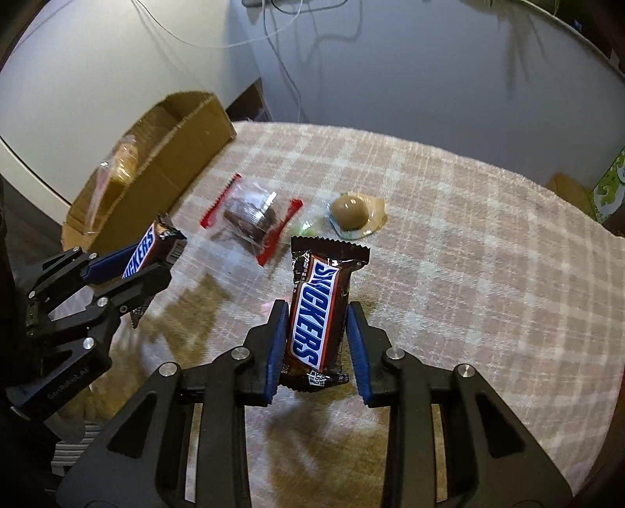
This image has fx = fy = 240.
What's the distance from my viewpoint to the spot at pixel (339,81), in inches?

Approximately 21.7 in

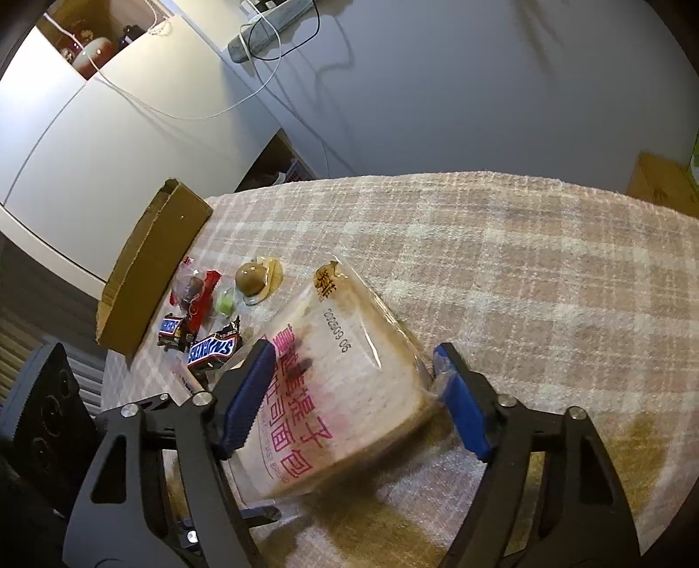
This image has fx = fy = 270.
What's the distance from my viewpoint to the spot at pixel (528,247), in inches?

Approximately 4.7 in

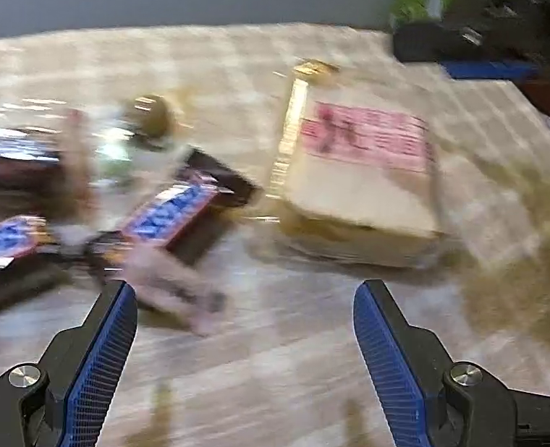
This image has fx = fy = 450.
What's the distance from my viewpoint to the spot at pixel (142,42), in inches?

Approximately 10.9 in

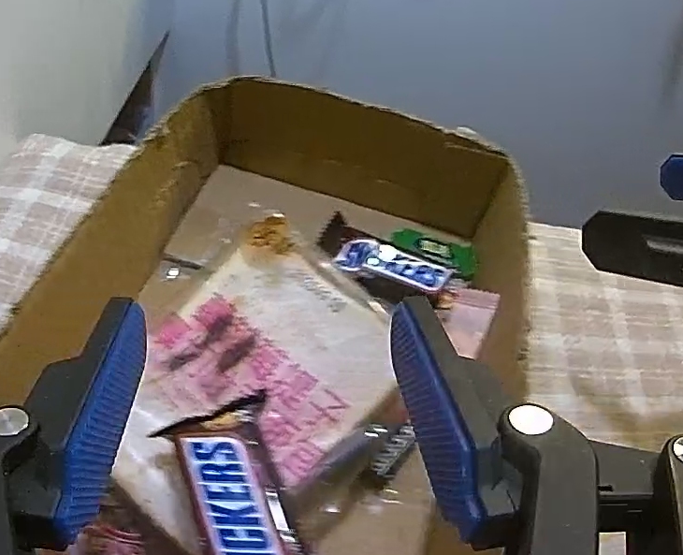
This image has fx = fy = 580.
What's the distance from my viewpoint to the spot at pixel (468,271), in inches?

Approximately 11.7 in

